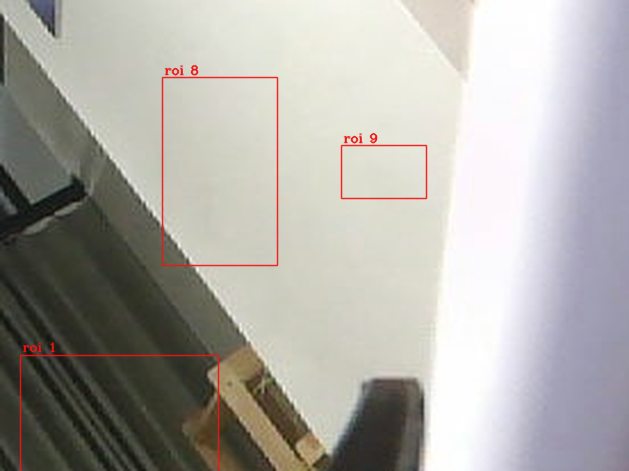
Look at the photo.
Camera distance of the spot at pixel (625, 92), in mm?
Around 84 millimeters
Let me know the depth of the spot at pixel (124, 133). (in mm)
Around 1716 millimeters
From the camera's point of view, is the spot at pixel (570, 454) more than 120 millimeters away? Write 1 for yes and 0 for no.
0
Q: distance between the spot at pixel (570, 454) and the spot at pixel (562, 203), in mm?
Around 20 millimeters
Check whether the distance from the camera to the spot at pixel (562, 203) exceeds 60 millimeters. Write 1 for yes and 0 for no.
1
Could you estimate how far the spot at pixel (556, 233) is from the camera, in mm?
Around 91 millimeters
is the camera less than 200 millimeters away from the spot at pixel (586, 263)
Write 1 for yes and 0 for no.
1
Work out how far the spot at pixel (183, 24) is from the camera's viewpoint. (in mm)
Around 1335 millimeters
